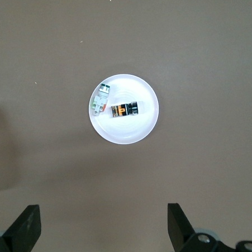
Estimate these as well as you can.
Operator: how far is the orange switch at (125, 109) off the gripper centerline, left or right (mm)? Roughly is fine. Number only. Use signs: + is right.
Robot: 33
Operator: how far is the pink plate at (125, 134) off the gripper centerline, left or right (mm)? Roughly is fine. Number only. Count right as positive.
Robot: 35
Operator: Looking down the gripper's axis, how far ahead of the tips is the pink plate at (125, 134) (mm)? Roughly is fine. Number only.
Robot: 433
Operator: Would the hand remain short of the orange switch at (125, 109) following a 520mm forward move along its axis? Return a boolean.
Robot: False
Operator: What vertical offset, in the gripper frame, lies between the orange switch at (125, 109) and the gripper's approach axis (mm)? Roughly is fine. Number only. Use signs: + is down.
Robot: -64
